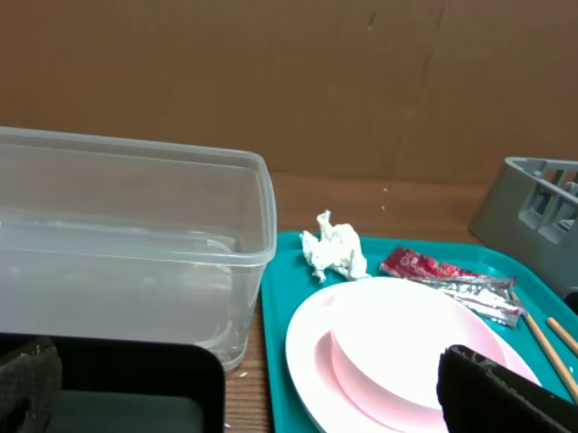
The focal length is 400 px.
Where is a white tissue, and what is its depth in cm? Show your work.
Location: (332, 254)
Endpoints: (306, 257), (359, 240)
Apparent span = sqrt((359 - 306)^2 + (257 - 240)^2) = 56 px
True span: about 6.0 cm
Depth = focal length * true span / apparent span = 400 * 6.0 / 56 = 42.9 cm
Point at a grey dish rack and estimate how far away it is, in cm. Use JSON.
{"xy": [557, 218], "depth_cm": 42.2}
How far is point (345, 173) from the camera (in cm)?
64.4
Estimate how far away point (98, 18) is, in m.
0.502
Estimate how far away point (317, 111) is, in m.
0.588
